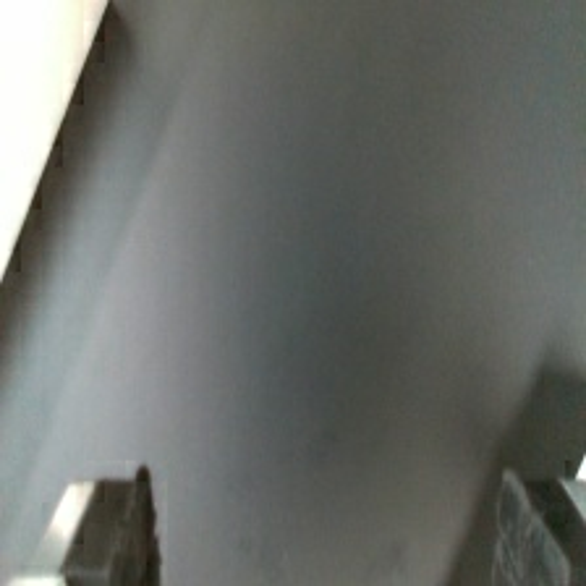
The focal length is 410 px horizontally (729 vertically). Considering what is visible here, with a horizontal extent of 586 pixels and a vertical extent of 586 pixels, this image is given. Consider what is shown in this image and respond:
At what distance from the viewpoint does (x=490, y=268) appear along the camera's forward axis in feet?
0.46

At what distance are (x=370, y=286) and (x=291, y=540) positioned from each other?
5.7 centimetres

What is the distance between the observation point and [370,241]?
14.5cm

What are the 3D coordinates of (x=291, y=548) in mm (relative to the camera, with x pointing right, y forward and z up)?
(-2, 145, -51)

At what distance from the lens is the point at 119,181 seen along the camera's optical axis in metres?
0.15

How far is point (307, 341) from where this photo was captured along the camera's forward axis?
5.74 inches

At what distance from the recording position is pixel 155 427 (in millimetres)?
150

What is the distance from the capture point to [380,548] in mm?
142

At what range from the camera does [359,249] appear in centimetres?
14.5

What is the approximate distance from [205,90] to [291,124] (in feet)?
0.11

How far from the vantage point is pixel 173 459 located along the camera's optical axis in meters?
0.15

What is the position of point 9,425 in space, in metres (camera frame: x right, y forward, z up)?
(-0.108, 0.155, -0.029)

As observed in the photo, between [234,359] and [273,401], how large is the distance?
16mm

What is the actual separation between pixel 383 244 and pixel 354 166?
1.9cm

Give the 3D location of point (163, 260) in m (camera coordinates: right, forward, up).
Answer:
(-0.049, 0.151, 0.006)

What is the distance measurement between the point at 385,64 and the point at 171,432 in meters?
0.11

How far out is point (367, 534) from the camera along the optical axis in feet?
0.47

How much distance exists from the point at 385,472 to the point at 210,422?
0.205 feet
